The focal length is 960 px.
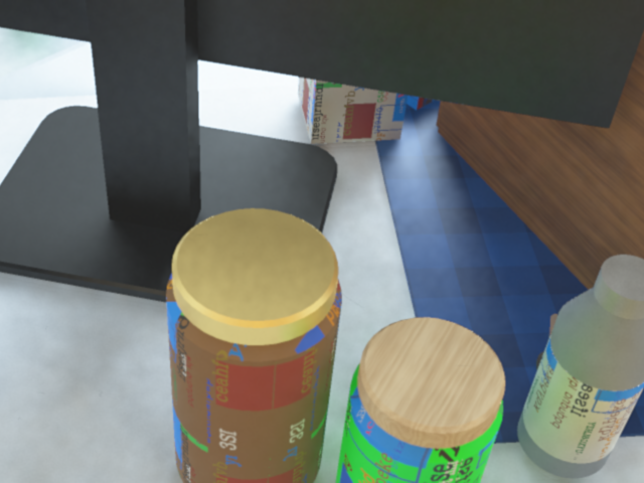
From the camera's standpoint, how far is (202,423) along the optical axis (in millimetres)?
445

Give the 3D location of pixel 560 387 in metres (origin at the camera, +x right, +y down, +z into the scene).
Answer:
(0.121, 0.074, 0.485)

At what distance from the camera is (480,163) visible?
2.296 feet

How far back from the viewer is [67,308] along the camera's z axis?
59.0 cm

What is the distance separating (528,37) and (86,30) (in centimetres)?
25.5

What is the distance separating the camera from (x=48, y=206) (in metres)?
0.638

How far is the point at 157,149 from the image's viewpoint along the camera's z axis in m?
0.585

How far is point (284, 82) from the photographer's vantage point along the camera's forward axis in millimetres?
2107

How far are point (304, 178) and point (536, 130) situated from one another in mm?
163

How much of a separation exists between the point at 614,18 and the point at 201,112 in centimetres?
34.2

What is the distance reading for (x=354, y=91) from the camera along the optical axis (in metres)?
0.689

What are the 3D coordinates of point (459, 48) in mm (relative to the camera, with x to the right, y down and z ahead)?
(76, -106, 531)

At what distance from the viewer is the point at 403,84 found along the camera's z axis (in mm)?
553

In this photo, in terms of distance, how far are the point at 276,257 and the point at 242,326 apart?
41 mm

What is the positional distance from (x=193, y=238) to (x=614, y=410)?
0.228 meters

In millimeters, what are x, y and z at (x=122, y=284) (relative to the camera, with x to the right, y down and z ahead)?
(-123, 26, 594)

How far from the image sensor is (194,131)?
58.8cm

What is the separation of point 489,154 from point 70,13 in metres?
0.302

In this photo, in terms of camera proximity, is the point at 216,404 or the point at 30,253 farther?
the point at 30,253
